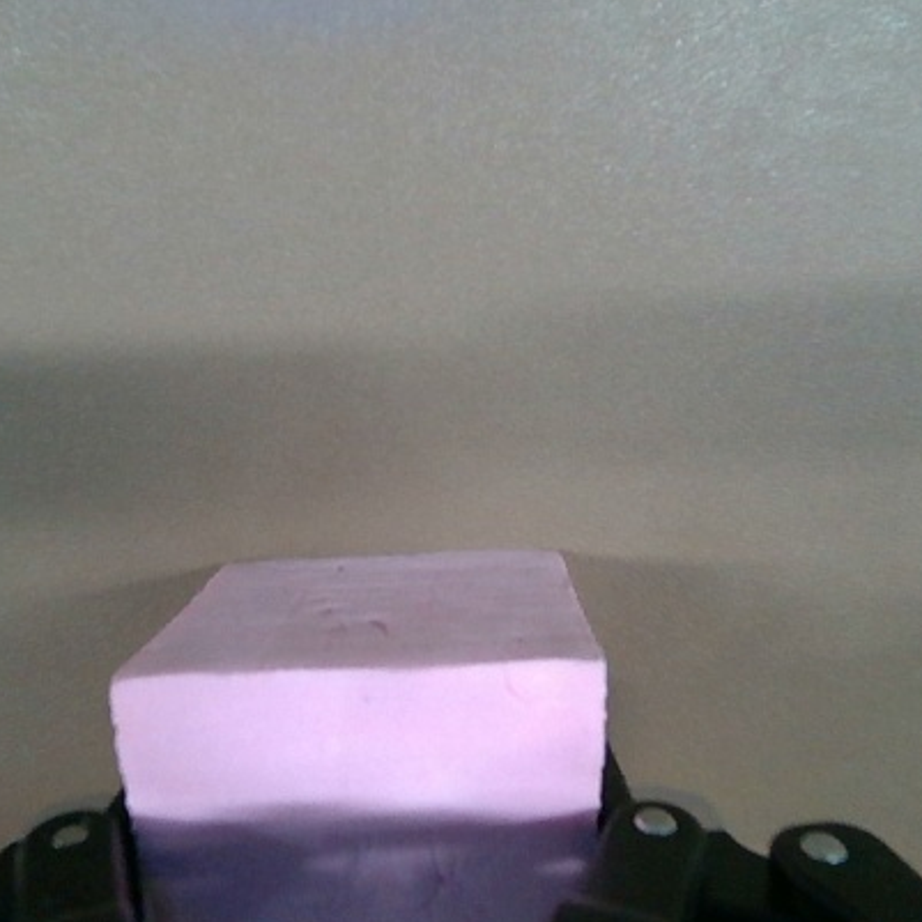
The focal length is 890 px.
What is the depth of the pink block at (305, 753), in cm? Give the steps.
Actual span ~ 5.9 cm
Edges: (118, 753), (603, 753)
Span in pixels = 603 - 118 = 485 px
Depth = focal length * actual span / span in pixels = 890 * 5.9 / 485 = 10.8 cm
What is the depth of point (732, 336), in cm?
15.9
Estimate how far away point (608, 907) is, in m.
0.090
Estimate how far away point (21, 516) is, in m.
0.166
